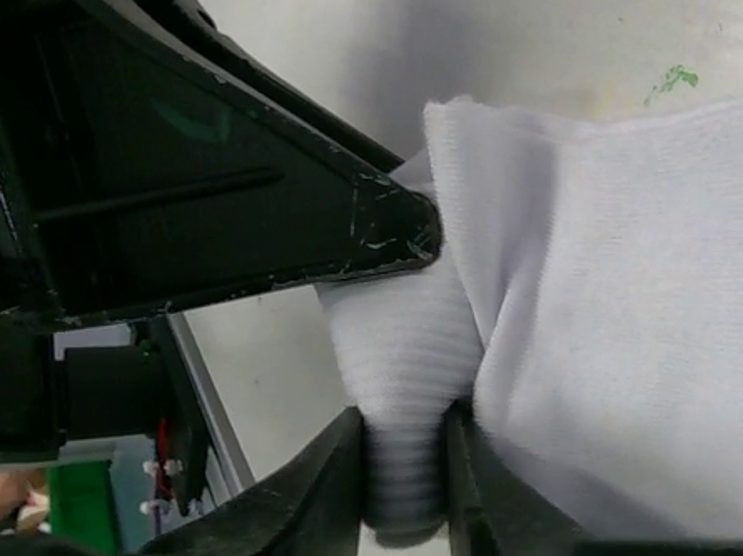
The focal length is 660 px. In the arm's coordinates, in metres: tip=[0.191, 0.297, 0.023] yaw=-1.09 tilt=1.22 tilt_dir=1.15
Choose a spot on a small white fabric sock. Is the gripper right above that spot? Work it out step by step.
Small white fabric sock: pixel (708, 293)
Spot straight below the gripper: (478, 418)
Gap right in the picture ≈ 0.062 m
Gap up in the picture ≈ 0.028 m
Picture right, in the arm's axes = (cos(yaw), sin(yaw)) = (cos(-1.09), sin(-1.09)) = (0.462, -0.887)
Picture up, in the arm's axes = (-sin(yaw), cos(yaw)) = (0.887, 0.462)
Move = gap right × picture right + gap up × picture up = 0.062 × (0.462, -0.887) + 0.028 × (0.887, 0.462) = (0.053, -0.042) m
Target = tip + move = (0.191, 0.297) + (0.053, -0.042) = (0.244, 0.255) m
Length of the move = √(0.053² + (-0.042)²) = 0.068 m
Lined up (within 0.02 m)? 0.068 ≥ 0.02, so no
